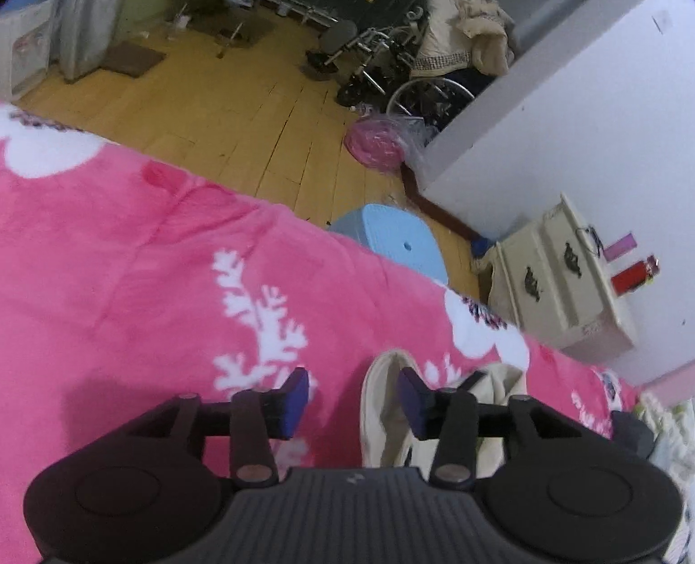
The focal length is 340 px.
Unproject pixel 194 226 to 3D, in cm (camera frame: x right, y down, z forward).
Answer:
(-12.0, -4.5, 24.3)

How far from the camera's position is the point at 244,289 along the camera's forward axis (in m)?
0.242

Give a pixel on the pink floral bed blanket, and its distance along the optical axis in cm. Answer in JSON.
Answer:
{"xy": [126, 268], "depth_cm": 19.6}

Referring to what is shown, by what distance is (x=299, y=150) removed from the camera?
3.867 feet

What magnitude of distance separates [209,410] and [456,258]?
4.651 ft

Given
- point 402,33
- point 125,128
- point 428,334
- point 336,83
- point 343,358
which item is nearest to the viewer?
point 343,358

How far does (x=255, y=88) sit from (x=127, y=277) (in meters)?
1.367

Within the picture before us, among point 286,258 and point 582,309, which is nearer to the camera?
point 286,258

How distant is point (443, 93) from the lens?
1339 millimetres

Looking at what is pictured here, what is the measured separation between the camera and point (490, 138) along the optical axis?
1.107 metres

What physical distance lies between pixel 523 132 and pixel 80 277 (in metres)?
1.341

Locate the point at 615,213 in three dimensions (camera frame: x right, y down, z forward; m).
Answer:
(1.289, -0.351, 1.211)

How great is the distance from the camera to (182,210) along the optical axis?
24.4cm

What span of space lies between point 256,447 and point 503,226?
61.98 inches

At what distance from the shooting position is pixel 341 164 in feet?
4.193

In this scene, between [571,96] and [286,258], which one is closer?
[286,258]

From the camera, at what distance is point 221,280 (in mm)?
235

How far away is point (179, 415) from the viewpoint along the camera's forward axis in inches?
3.14
